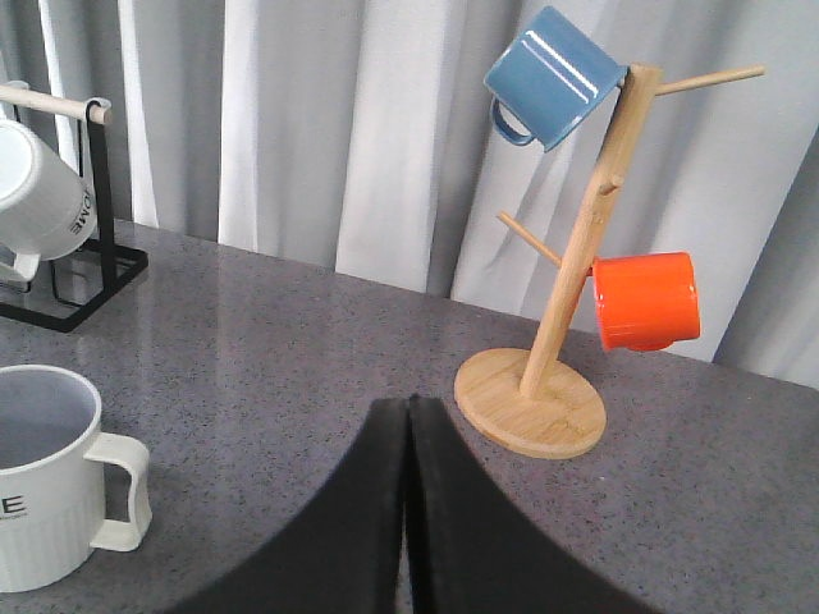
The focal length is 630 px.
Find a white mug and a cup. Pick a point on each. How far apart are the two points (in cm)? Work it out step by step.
White mug: at (53, 418), depth ≈ 37.3 cm
Cup: at (553, 76), depth ≈ 39.8 cm
Offset in the image plane ≈ 36.6 cm
Depth offset = 39.8 - 37.3 = 2.5 cm
Straight-line distance = √(offset in the image plane² + depth offset²) = √(36.6² + 2.5²) = 36.7 cm
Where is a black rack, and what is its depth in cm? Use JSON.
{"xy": [120, 262], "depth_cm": 62.8}
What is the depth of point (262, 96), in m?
0.613
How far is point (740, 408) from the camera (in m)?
0.603
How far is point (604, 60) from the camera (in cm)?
40.2
